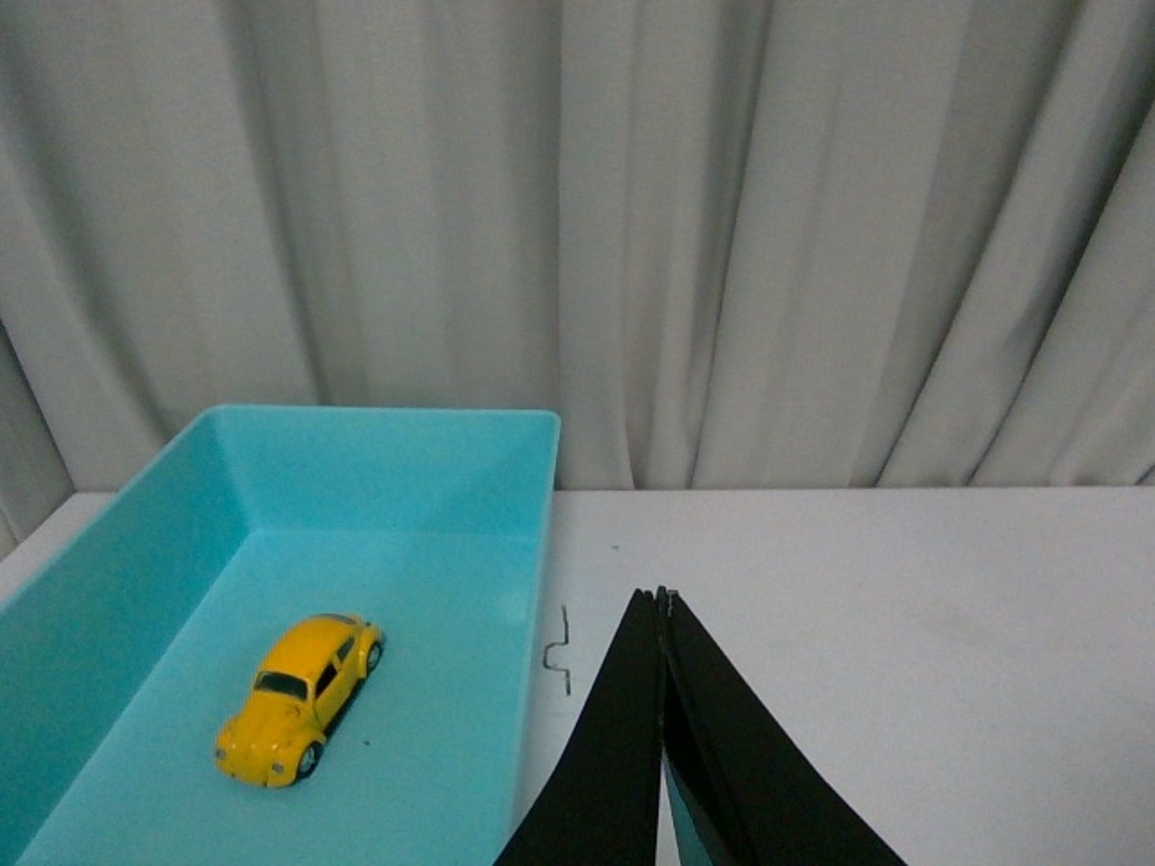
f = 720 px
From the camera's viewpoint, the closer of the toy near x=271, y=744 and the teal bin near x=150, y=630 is the toy.
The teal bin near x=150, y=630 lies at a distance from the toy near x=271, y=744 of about 13.3 centimeters.
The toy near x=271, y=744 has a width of 4.7 centimeters.
